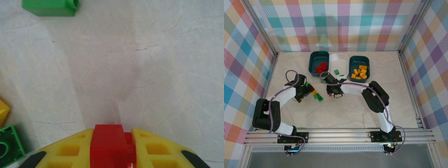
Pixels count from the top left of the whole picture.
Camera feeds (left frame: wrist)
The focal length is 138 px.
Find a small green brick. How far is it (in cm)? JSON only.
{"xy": [50, 7], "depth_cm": 9.9}
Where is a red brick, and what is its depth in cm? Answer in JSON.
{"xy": [106, 145], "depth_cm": 7.1}
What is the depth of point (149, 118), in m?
0.10
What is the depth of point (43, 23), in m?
0.12
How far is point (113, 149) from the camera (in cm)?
6.8
